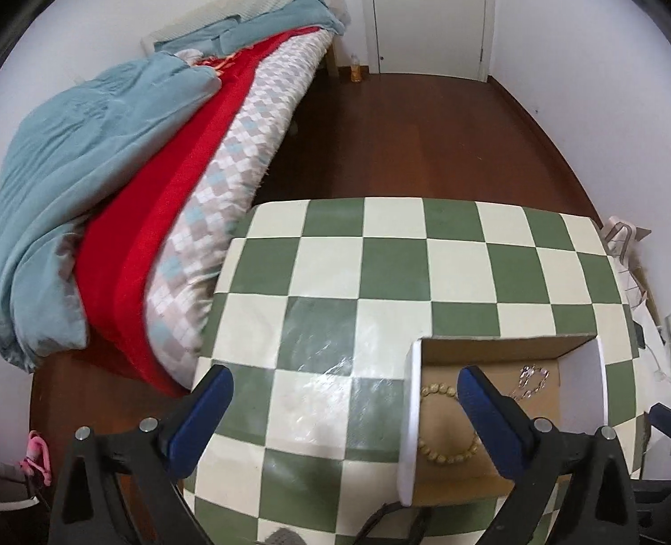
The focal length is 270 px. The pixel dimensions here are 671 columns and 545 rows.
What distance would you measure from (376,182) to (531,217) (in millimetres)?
755

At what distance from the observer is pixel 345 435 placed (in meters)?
0.211

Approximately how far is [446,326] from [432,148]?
1088 millimetres

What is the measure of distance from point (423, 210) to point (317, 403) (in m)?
0.256

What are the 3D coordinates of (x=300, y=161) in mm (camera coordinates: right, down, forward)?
(-155, -491, 1132)

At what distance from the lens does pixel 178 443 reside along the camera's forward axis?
0.059m

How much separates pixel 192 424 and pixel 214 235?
348 mm

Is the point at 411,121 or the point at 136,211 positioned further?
the point at 411,121

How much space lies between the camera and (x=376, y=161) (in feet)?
3.506

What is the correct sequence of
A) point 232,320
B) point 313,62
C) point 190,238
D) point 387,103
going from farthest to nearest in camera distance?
point 387,103 > point 313,62 > point 190,238 > point 232,320

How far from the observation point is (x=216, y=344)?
273mm

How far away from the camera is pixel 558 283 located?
0.819 feet

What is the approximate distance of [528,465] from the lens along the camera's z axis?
0.047 m

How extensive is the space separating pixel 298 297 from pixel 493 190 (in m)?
0.980

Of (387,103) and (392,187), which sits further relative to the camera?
(387,103)

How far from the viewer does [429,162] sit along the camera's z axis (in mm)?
1031

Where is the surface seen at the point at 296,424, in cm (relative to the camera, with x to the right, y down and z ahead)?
(-3.7, 13.9, 22.2)

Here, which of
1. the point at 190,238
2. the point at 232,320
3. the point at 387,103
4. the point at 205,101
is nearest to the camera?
the point at 232,320

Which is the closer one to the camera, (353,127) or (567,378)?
(567,378)

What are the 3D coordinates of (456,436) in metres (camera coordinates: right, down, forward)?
(0.107, 0.145, 0.194)

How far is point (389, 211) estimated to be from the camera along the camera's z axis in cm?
33.3

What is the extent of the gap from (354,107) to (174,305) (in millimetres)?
1485

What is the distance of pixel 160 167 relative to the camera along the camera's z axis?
0.407 meters
